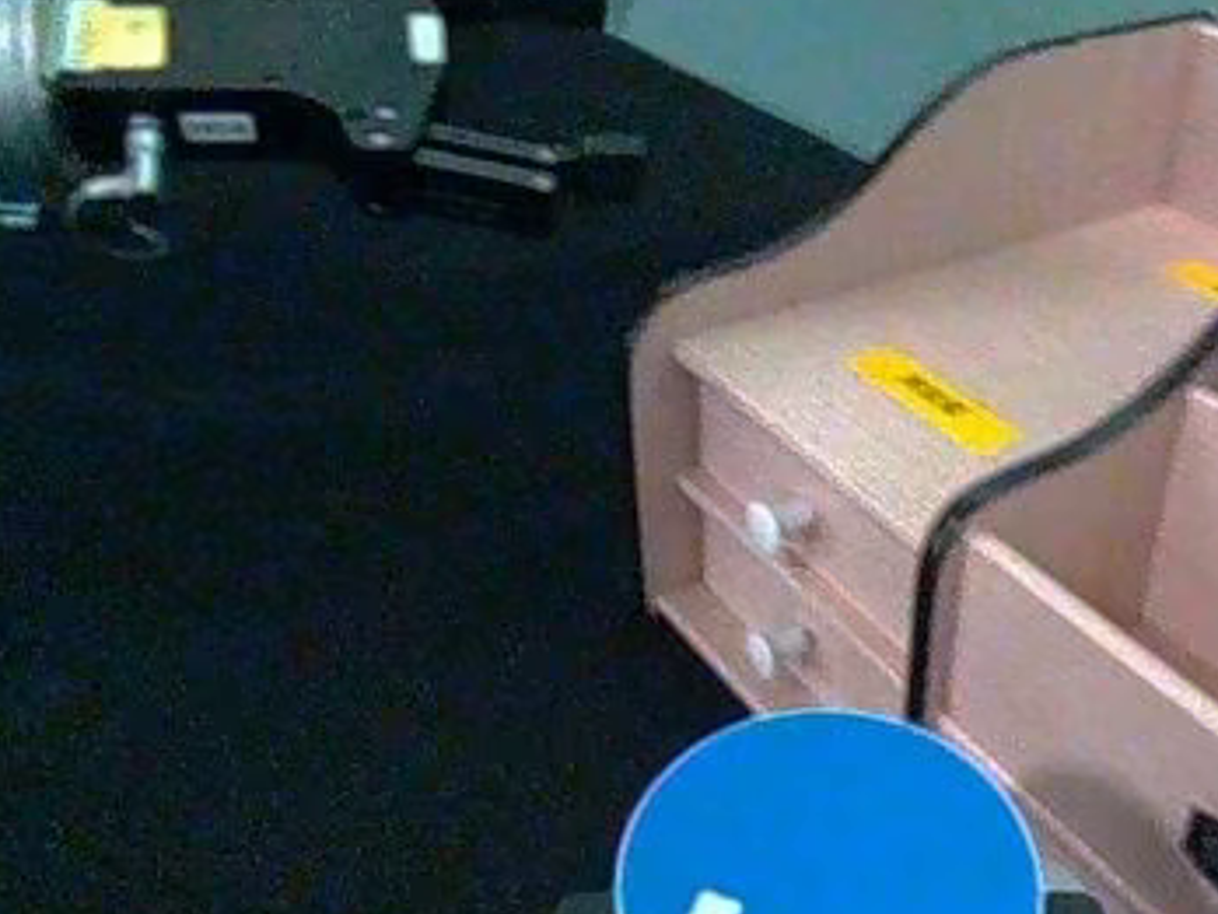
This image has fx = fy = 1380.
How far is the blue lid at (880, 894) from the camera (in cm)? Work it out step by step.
Real span ≈ 4.6 cm
Edges: (617, 894), (1041, 894)
Span in the image = 1041 − 617 = 424 px
Depth = focal length × real span / span in the image = 1380 × 4.6 / 424 = 15.0 cm
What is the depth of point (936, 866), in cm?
15.2
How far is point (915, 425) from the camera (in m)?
0.310
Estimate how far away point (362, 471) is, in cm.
44.4
